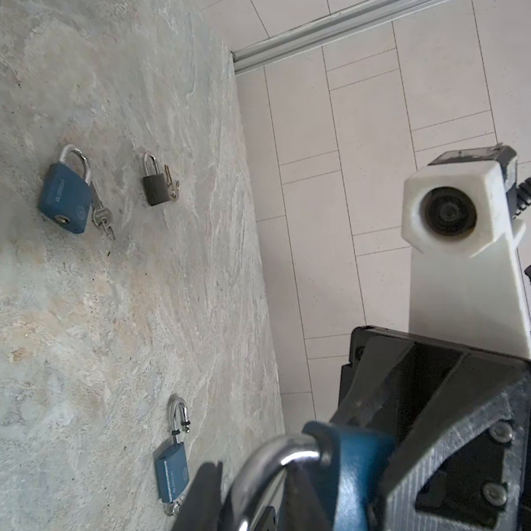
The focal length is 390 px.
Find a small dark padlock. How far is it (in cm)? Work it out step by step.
Position in the image: (160, 186)
Edge pixels: (153, 154), (165, 202)
Size in the image = √((165 - 153)² + (202 - 154)²) = 49 px
Physical size ≈ 5.3 cm
Depth = focal length · physical size / size in the image = 390 · 5.3 / 49 = 42.2 cm
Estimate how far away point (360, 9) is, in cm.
73.1
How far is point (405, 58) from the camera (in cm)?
72.6
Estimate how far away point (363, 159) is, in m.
0.751
